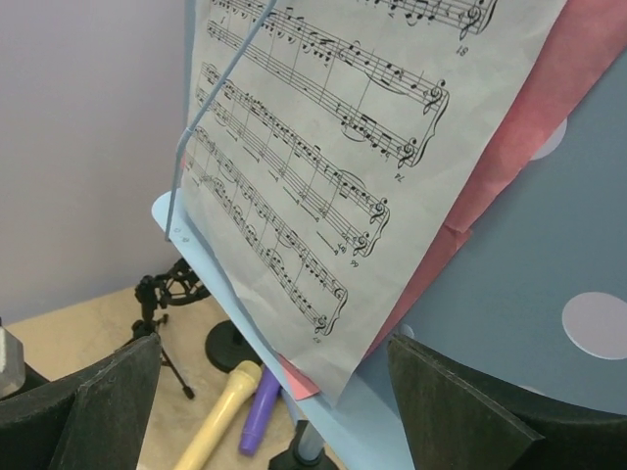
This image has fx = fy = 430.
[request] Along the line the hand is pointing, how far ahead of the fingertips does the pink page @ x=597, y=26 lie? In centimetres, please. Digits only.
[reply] 2.7
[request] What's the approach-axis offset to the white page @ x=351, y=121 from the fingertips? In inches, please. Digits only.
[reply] 2.9
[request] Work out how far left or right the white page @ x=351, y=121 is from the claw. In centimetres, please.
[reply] right 3.2
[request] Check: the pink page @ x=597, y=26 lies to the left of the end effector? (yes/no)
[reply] No
